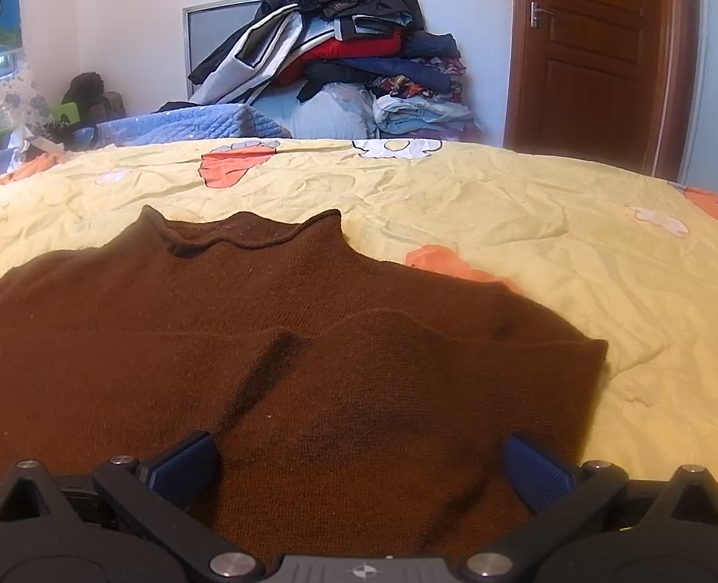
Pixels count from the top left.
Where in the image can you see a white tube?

no white tube visible

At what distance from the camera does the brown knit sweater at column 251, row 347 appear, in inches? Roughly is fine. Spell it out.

seven inches

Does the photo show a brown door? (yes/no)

yes

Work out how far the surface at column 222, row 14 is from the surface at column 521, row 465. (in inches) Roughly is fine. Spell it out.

one hundred four inches

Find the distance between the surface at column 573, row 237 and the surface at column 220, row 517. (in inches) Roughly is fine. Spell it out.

eleven inches

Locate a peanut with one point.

not in this picture

